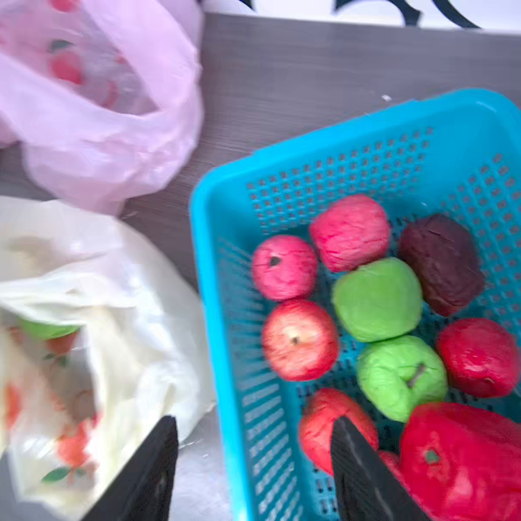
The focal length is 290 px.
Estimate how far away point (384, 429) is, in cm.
26.4
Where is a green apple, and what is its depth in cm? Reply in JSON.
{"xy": [402, 377], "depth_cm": 22.9}
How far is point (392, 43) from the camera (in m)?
0.389
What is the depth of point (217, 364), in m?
0.211
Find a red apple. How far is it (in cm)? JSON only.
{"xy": [301, 350], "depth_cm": 24.4}
